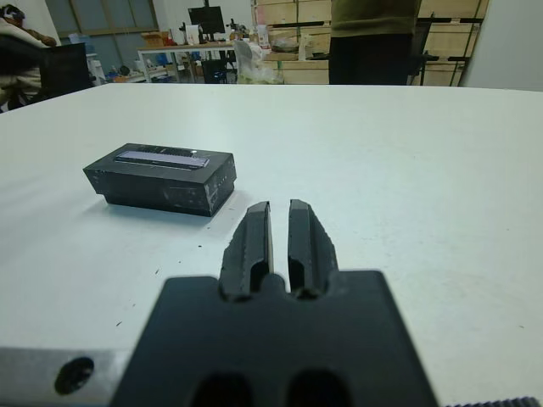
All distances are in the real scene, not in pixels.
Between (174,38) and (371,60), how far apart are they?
10.480 feet

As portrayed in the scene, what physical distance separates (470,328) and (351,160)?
0.204m

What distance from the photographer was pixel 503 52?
183.6 centimetres

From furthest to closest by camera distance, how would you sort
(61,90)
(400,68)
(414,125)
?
(61,90), (400,68), (414,125)

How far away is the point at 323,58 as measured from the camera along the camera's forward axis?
8.099ft

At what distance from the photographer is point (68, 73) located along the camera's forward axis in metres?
1.579

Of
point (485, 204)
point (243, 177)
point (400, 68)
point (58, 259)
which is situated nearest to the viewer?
point (58, 259)

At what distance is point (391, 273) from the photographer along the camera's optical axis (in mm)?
158

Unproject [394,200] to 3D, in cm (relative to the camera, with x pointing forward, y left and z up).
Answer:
(22.2, -10.1, 1.5)

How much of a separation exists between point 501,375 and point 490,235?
10.8cm

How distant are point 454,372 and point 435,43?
2.808 meters

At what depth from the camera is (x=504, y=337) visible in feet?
0.399

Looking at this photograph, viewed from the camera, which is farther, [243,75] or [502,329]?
[243,75]

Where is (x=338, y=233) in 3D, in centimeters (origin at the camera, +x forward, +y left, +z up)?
(18.9, -4.3, -1.2)

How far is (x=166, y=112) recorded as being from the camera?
0.504 metres

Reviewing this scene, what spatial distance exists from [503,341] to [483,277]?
42 mm

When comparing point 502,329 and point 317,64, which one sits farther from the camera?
point 317,64

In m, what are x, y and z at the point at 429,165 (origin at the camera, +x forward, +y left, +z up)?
(0.272, -0.161, 0.056)

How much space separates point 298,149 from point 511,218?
0.222 metres

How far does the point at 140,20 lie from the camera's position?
13.035 ft

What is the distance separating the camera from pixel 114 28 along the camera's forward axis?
3745 millimetres

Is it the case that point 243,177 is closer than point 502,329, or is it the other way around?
point 502,329

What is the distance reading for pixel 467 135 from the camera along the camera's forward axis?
1.111ft
